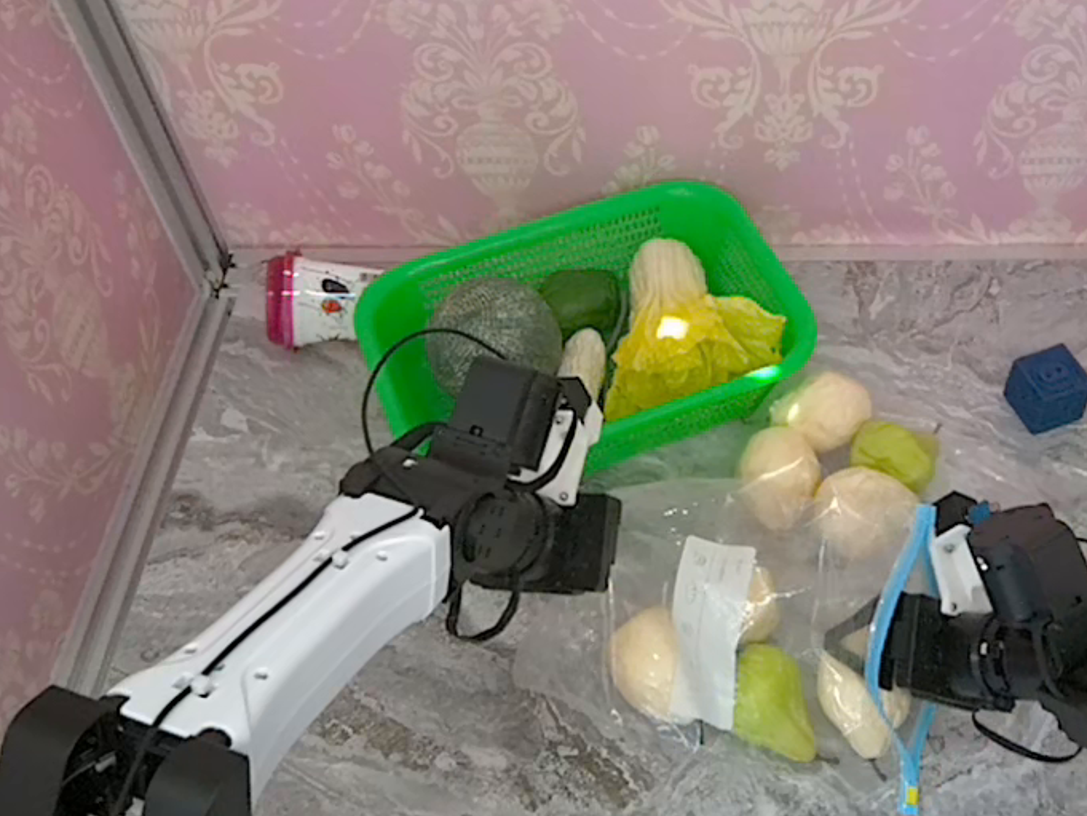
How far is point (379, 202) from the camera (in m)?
1.213
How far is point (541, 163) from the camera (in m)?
1.175
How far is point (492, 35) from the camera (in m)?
1.057
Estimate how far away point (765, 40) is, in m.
1.056
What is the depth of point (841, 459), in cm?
101.8
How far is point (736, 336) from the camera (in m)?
1.077
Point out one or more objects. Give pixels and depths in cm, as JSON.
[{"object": "blue cube", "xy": [1049, 388], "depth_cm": 105.7}, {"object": "pink white bottle", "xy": [307, 301], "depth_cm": 109.4}, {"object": "green avocado", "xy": [578, 297], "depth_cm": 111.6}, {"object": "yellow-green lettuce", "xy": [671, 352], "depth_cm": 101.5}, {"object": "cream pear outside bag", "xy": [829, 408], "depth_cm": 103.3}]
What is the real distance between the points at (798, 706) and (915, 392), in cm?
35.0
